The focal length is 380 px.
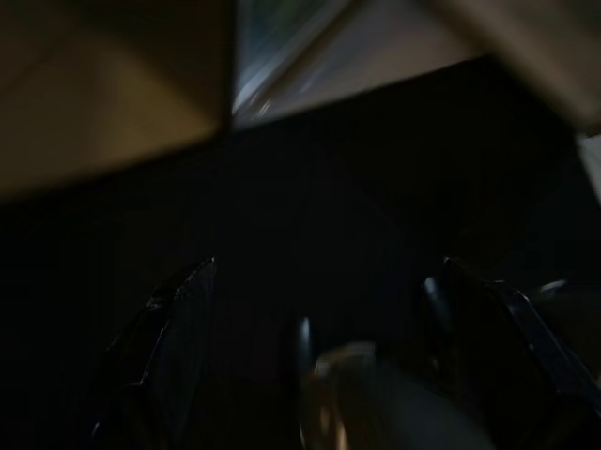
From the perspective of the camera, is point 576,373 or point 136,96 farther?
point 136,96

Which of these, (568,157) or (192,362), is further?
(568,157)

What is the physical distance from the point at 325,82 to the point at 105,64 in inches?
19.10

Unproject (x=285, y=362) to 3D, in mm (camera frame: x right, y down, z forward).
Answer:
(-26, 225, 630)

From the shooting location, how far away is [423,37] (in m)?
0.87

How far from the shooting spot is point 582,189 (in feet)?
2.92

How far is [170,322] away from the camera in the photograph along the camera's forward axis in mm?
79

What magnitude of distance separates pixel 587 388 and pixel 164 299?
0.08 m

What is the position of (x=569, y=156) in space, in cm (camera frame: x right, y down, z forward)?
(63.5, -16.7, 89.6)

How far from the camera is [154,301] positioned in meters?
0.08

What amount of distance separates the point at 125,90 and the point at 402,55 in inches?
24.29

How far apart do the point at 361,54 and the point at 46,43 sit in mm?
693

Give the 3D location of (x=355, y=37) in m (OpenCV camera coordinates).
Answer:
(0.118, -0.414, 0.833)

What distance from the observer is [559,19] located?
0.83 metres

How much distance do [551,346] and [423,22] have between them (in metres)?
0.97

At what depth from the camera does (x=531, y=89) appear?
89.5cm

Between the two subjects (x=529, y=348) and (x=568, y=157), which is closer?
(x=529, y=348)

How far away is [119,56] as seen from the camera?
0.84 metres

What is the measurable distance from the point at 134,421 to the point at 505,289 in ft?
0.26

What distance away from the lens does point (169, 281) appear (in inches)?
3.63

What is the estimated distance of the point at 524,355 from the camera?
0.07m
